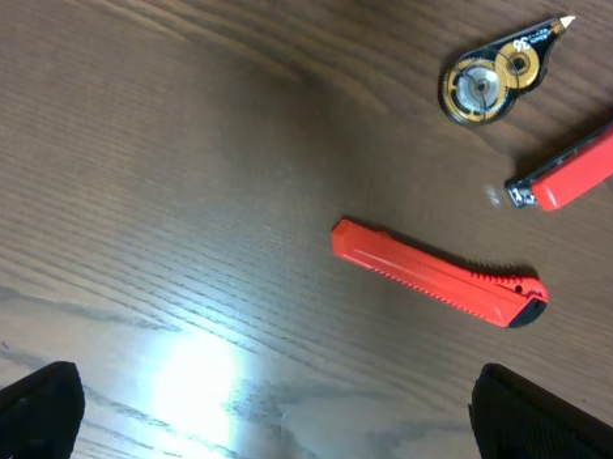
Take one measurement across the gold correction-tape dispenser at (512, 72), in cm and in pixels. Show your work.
True span ≈ 3.6 cm
Edges: (499, 41), (521, 94)
Span in the image = √((521 − 499)² + (94 − 41)²) = 57 px
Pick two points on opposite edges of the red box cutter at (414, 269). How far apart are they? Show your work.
True span ≈ 14.6 cm
Edges: (332, 244), (543, 310)
Span in the image = √((543 − 332)² + (310 − 244)²) = 221 px
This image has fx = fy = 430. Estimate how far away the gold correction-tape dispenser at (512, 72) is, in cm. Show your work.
Depth = focal length × true span ÷ span in the image = 430 × 3.6 ÷ 57 = 27.2 cm
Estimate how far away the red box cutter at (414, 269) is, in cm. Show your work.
Depth = focal length × true span ÷ span in the image = 430 × 14.6 ÷ 221 = 28.4 cm
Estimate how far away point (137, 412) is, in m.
0.291
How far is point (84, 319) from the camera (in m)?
0.285
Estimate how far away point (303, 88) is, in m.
0.277
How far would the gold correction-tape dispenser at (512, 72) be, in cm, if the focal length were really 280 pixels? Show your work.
Depth = focal length × true span ÷ span in the image = 280 × 3.6 ÷ 57 = 17.7 cm
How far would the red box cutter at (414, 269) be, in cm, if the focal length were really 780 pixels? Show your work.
Depth = focal length × true span ÷ span in the image = 780 × 14.6 ÷ 221 = 51.5 cm
